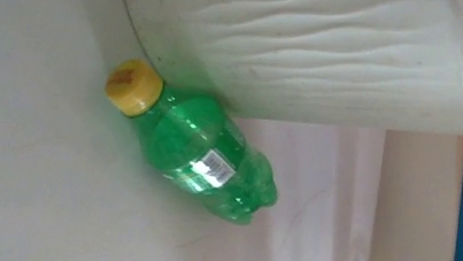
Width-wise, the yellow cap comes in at 3 cm.
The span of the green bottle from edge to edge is 6 cm.
